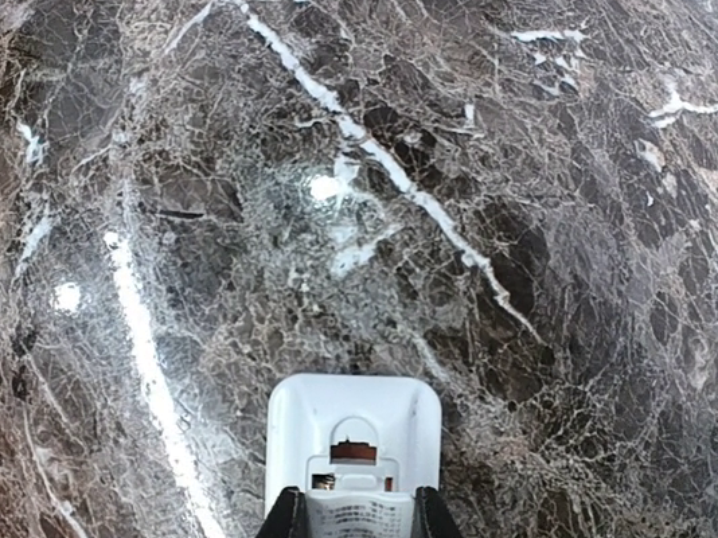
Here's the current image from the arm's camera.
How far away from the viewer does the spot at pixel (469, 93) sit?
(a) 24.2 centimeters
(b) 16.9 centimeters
b
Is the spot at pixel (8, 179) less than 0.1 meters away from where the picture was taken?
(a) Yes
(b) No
b
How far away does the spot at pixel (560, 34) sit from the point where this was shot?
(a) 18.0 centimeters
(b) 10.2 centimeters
a
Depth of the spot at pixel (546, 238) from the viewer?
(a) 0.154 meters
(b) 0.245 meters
a
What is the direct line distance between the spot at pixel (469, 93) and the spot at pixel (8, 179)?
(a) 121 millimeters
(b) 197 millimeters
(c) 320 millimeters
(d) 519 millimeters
b
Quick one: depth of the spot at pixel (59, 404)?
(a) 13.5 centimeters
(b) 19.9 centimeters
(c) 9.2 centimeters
a
